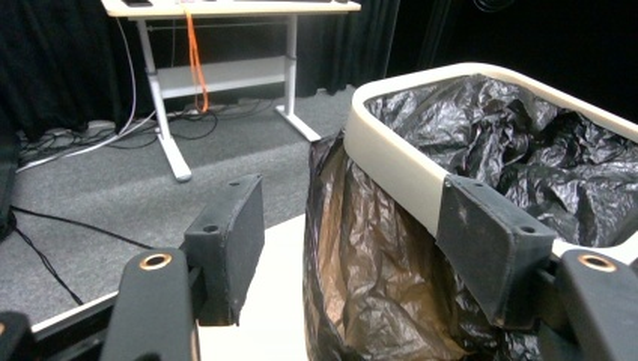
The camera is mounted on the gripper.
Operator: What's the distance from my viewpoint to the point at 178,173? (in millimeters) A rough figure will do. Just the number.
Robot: 1504
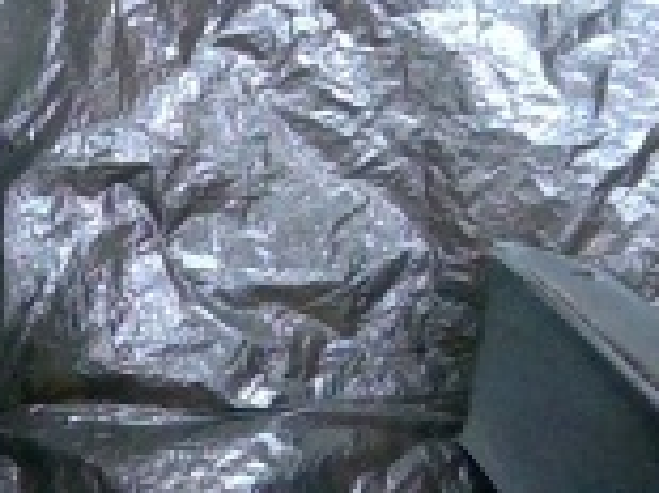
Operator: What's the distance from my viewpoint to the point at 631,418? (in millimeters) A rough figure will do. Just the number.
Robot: 76
